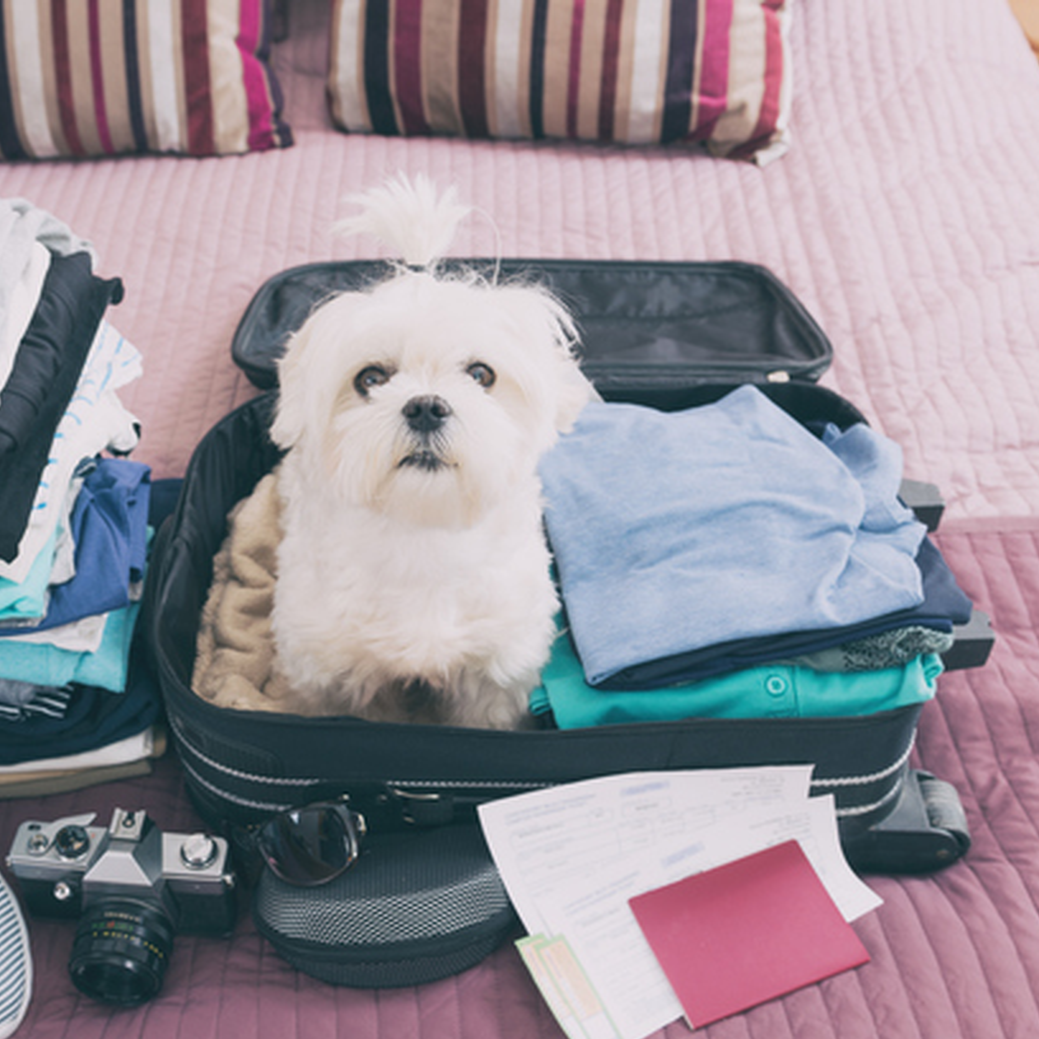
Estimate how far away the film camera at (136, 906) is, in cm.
86.7
